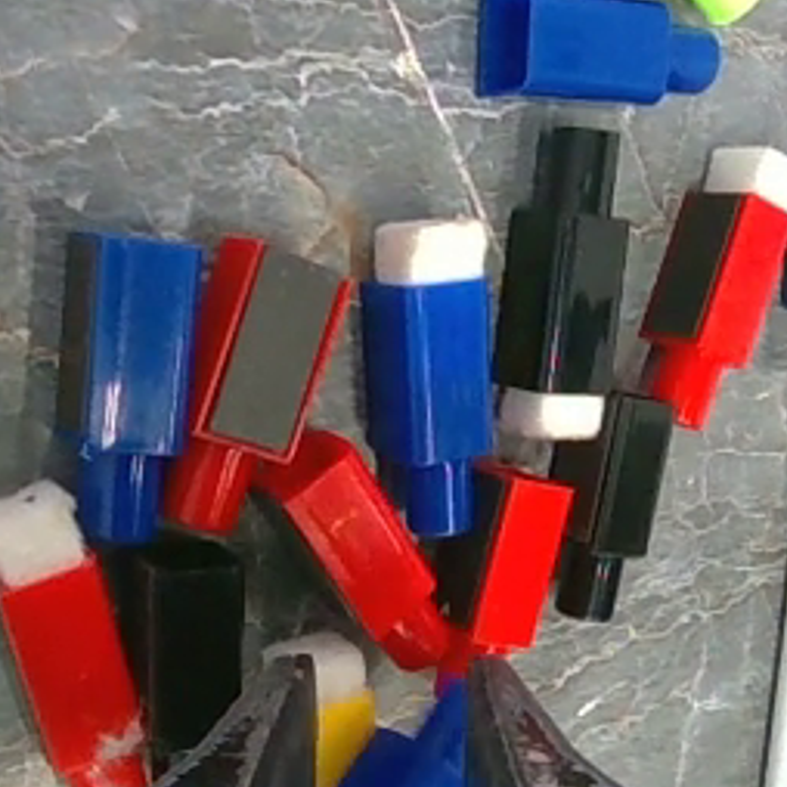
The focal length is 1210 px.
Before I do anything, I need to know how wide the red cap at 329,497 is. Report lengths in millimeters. 11 millimeters
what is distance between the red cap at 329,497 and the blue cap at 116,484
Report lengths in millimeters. 26 millimeters
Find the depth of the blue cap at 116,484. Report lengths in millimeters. 134 millimeters
